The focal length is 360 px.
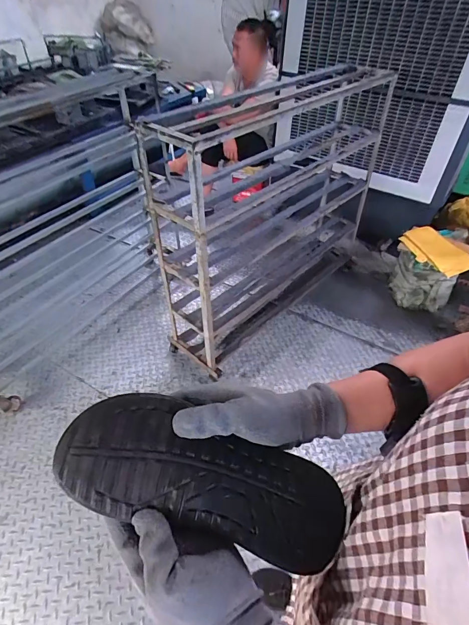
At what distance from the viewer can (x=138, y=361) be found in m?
1.81

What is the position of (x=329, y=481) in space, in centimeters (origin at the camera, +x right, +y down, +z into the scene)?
(9.3, 16.3, 34.5)

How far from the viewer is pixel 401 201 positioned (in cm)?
225.4

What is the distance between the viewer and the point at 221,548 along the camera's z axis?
1.015ft

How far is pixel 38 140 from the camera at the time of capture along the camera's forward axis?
2.28 metres

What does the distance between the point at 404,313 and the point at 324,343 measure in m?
0.59

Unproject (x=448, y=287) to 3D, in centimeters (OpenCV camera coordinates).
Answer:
(120.1, -14.2, 200.2)

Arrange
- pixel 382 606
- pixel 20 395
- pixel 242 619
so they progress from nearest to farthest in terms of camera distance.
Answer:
1. pixel 382 606
2. pixel 242 619
3. pixel 20 395

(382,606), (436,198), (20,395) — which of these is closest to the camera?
(382,606)

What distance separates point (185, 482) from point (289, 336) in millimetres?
1638

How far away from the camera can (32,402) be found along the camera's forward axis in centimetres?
162.2

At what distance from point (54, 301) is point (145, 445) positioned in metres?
1.96

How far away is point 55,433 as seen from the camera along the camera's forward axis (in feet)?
4.96

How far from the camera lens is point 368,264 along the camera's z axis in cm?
238.1

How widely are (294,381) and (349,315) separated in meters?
0.59

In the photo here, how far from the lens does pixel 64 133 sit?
2.36 metres

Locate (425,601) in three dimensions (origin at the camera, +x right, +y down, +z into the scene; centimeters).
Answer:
(11.3, 17.2, 21.2)

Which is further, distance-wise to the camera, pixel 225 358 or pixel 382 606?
pixel 225 358

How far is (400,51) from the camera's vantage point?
1.87m

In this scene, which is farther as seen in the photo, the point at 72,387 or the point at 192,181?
the point at 72,387

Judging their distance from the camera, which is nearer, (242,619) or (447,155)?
(242,619)

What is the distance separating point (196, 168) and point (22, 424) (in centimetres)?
133.8

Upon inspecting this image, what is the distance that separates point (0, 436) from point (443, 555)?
5.789 feet
